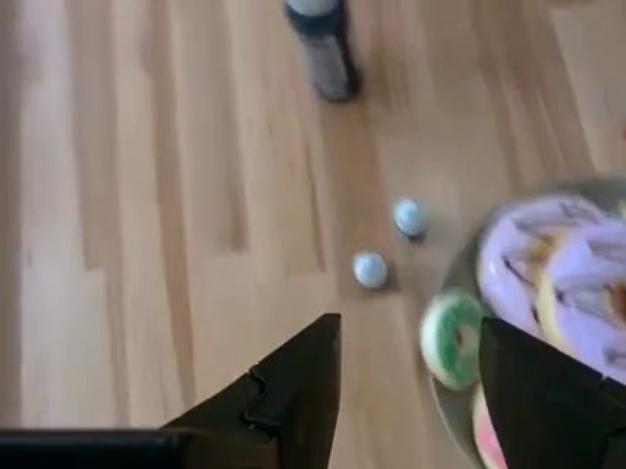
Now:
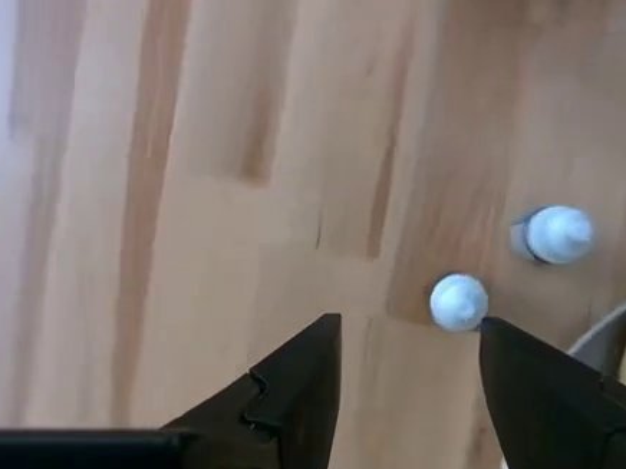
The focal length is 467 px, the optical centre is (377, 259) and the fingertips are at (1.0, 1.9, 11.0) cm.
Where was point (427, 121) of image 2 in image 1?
[331, 183]
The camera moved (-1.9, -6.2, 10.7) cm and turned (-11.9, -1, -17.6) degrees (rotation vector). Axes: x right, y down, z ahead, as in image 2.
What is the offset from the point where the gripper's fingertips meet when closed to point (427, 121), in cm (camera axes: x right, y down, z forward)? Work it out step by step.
Same point in image 1: (331, 183)
Lens distortion: small
Without the rotation = (331, 183) rotated by (11.9, 1, 17.6) degrees = (379, 70)
Parallax in y = 70 − 121 = -51 px
Pixels from centre = 70 − 259 = -189 px
Depth = (focal length × move down − pixels from centre × move ahead) ÷ parallax = (467 × (-6.2) − (-189) × 10.7) ÷ (-51) = (-2895.4 − (-2022.3)) ÷ (-51) = -873.1 ÷ (-51) = 17.1 cm
Right of the camera = (x − centre x) × depth ÷ focal length = (427 − 377) × 17.1 ÷ 467 = 1.8 cm
Down from the camera = (y − centre y) × depth ÷ focal length = (121 − 259) × 17.1 ÷ 467 = -5.1 cm
From the fingertips = (right, down, depth) − fingertips = (1.8, -5.1, 17.1) − (1.0, 1.9, 11.0) = (0.8, -7.0, 6.1) cm
Between the fingers? no
